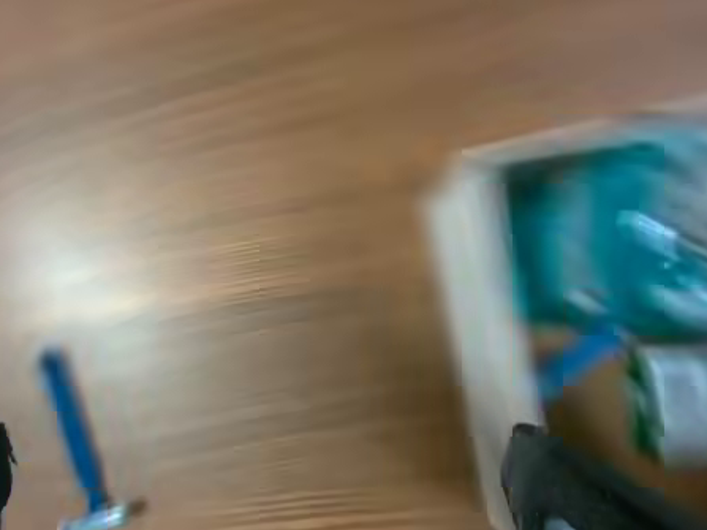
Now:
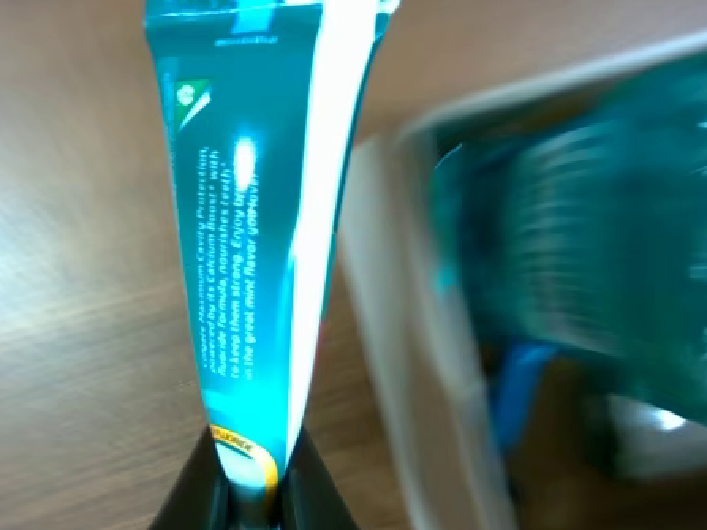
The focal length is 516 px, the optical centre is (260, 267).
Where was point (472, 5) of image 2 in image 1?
[532, 112]
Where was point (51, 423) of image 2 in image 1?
[226, 361]
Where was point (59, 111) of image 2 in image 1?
[258, 164]
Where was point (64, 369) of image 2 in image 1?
[239, 325]
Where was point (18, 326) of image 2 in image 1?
[215, 294]
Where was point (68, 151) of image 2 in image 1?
[261, 188]
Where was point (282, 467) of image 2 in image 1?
moved
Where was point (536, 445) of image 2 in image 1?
[579, 426]
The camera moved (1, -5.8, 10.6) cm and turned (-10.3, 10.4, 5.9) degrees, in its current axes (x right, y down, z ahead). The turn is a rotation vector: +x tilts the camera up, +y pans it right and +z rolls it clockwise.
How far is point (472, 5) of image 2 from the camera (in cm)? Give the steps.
Match in image 1: (532, 112)
Lens distortion: small
With the camera's turn undone = (532, 112) rotated by (10.3, -10.4, -5.9) degrees = (415, -3)
Shift in x = 415 - 472 = -57 px
Pixels from centre = 415 - 260 = 155 px
Depth = (focal length × move right - pixels from centre × move ahead) / shift = (516 × 1 - 155 × 10.6) / (-57) = (516 - 1643) / (-57) = -1127 / (-57) = 19.8 cm
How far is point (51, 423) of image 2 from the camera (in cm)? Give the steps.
Match in image 1: (226, 361)
Lens distortion: small
With the camera's turn undone = (226, 361) rotated by (10.3, -10.4, -5.9) degrees = (136, 276)
Shift in y = 276 - 423 = -147 px
Pixels from centre = 276 - 267 = 9 px
Depth = (focal length × move down - pixels from centre × move ahead) / shift = (516 × (-5.8) - 9 × 10.6) / (-147) = (-2992.8 - 95.4) / (-147) = -3088.2 / (-147) = 21.0 cm
